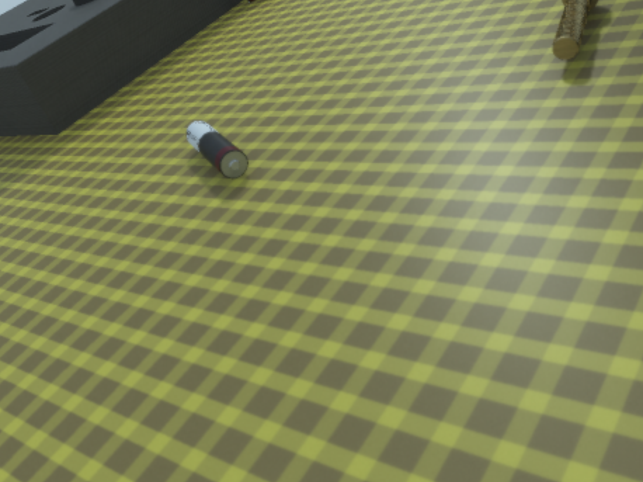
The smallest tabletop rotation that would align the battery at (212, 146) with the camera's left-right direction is 63°.
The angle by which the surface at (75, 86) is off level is 90°.
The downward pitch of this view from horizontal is 32°.
